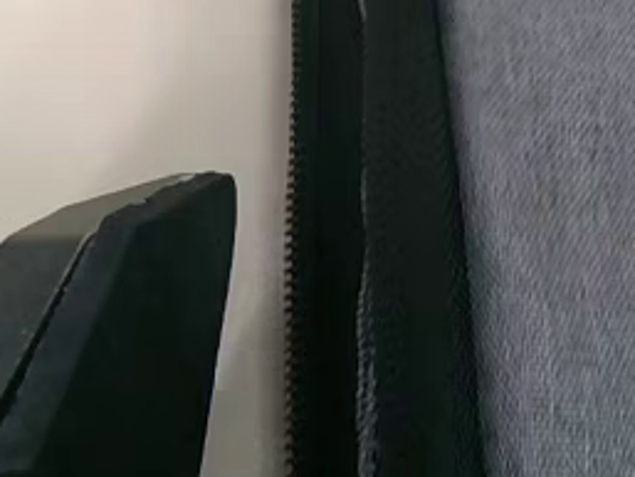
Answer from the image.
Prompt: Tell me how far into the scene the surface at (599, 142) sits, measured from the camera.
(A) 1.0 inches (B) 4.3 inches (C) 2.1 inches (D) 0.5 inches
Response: B

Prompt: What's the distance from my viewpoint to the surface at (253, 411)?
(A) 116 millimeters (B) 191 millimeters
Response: A

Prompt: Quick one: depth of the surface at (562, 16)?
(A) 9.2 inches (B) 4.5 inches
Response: B

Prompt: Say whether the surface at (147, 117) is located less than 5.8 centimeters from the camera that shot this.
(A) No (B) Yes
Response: A

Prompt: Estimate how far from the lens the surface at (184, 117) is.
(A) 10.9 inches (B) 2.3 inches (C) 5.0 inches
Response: C

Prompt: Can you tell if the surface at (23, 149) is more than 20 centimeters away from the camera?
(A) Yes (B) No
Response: B

